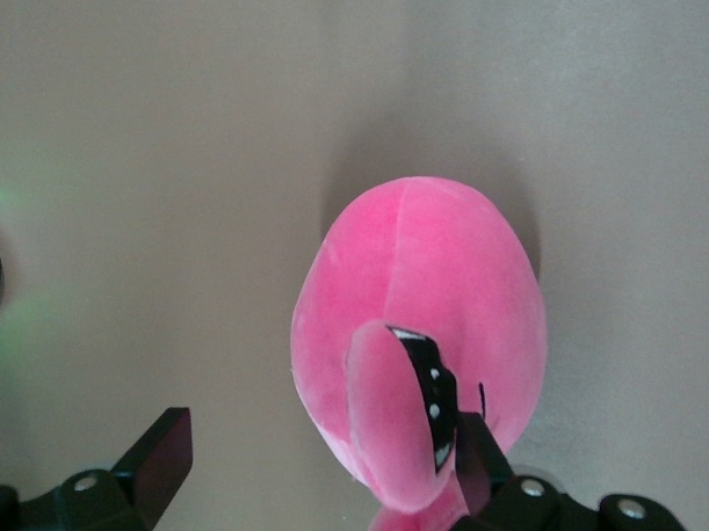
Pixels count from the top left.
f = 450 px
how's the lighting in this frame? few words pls Dim, with soft shadows
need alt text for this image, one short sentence A pink plush toy on a plain pale surface, with black gripper fingers at the bottom of the view.
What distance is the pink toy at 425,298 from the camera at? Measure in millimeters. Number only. 200
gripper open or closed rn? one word Open
